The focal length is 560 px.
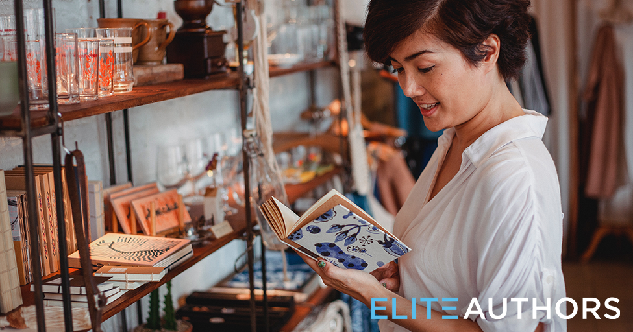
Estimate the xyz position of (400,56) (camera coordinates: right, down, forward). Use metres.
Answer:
(0.19, -0.24, 1.22)

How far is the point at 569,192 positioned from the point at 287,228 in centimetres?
379

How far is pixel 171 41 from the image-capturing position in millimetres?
1641

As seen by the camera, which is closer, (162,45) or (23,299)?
(23,299)

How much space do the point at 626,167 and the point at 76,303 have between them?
4.06 metres

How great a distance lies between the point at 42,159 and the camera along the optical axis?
4.89 ft

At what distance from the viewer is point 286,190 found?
7.57 ft

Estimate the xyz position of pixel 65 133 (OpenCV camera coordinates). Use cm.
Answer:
(-72, -9, 159)

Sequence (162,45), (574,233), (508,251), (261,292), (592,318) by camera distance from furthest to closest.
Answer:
(574,233)
(592,318)
(261,292)
(162,45)
(508,251)

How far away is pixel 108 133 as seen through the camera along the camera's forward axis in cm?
177

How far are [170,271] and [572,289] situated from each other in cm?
337

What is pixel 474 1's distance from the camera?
113 centimetres

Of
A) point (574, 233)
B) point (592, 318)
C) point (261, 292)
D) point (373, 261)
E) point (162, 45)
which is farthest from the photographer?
point (574, 233)

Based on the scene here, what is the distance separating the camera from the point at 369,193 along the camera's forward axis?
2.86m

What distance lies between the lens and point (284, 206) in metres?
1.29

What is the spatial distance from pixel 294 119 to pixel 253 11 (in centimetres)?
149

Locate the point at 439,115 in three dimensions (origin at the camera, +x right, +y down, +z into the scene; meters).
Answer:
(0.28, -0.11, 1.25)

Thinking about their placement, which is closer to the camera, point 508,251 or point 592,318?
point 508,251

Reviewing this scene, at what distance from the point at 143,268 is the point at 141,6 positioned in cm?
102

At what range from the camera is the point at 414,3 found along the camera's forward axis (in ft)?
3.78

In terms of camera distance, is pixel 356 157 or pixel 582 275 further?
pixel 582 275

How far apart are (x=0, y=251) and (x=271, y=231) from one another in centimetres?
88

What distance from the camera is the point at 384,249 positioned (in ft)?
4.04
